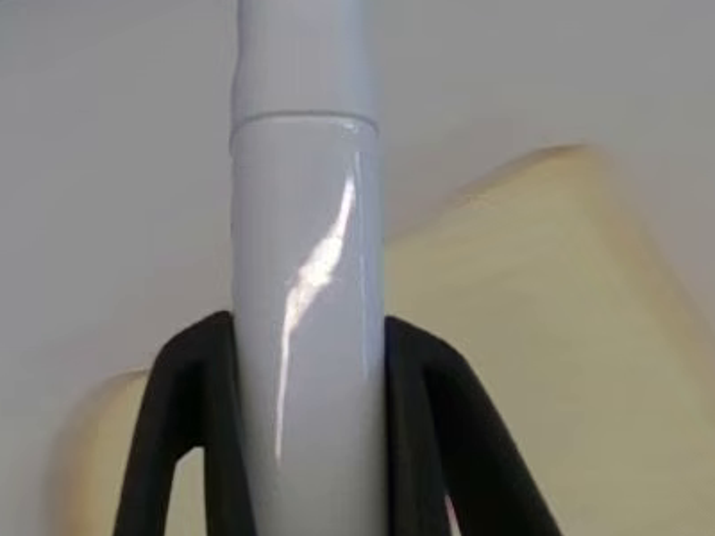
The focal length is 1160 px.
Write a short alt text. Black gripper holding a glossy white cylinder above a pale yellow object.
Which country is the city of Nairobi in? Kenya
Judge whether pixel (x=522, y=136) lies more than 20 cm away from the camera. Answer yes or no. Yes.
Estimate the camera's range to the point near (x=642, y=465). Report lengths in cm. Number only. 22.7
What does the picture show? A shiny white cylindrical object is held between two black gripper fingers, with a blurry pale yellow item on a light grey surface behind it.
